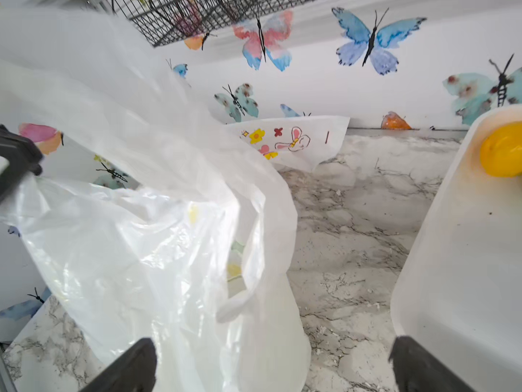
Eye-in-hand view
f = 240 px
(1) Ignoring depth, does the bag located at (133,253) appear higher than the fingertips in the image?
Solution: Yes.
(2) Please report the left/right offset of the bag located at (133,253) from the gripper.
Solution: 10.1 centimetres to the left.
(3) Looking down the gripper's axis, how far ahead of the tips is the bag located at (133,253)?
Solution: 8.6 centimetres.
